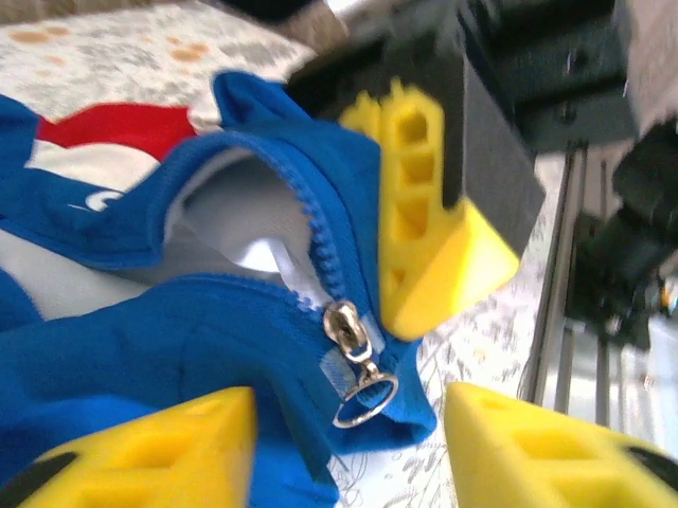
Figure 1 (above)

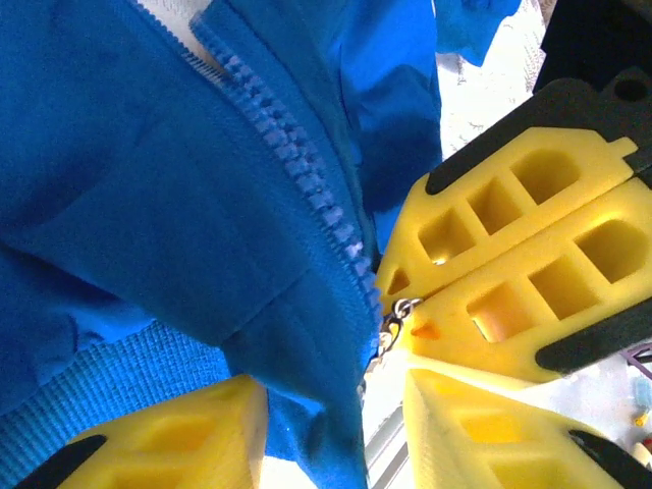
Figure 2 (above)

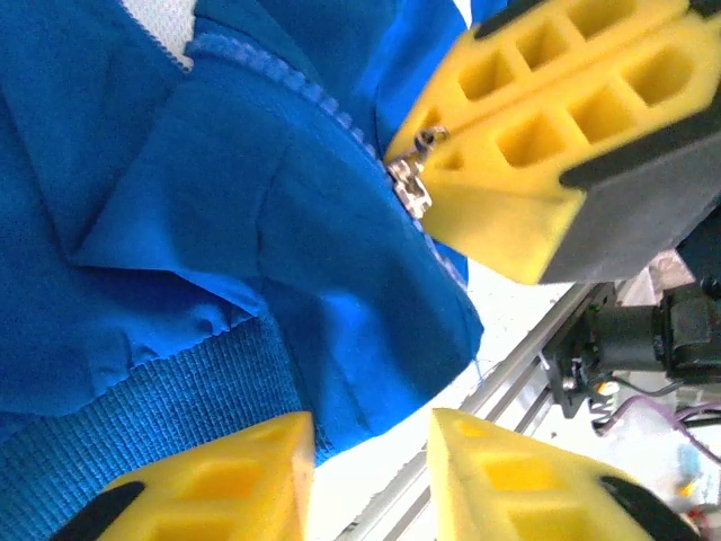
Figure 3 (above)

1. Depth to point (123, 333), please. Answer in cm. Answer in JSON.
{"value_cm": 10.9}
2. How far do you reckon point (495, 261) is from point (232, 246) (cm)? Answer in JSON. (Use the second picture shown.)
{"value_cm": 5.6}
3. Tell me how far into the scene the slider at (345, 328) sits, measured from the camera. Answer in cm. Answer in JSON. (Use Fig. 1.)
{"value_cm": 9.4}
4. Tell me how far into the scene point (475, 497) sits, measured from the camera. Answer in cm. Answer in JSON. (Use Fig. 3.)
{"value_cm": 6.0}
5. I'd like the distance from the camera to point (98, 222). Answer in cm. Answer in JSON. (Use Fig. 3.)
{"value_cm": 10.4}
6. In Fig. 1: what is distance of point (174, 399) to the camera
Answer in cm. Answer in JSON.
{"value_cm": 9.7}
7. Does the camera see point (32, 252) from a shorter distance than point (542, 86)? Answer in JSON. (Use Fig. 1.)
{"value": false}
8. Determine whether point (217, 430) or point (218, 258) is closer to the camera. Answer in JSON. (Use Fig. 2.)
{"value": "point (217, 430)"}
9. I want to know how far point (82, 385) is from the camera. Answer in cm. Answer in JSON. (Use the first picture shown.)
{"value_cm": 10.3}
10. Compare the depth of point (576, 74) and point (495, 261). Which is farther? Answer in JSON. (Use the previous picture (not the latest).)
{"value": "point (576, 74)"}
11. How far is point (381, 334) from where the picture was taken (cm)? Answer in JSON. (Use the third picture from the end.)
{"value_cm": 10.4}
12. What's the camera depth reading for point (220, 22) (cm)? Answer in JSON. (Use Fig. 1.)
{"value_cm": 70.1}
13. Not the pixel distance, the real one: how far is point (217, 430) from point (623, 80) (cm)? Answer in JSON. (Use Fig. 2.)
{"value_cm": 10.3}
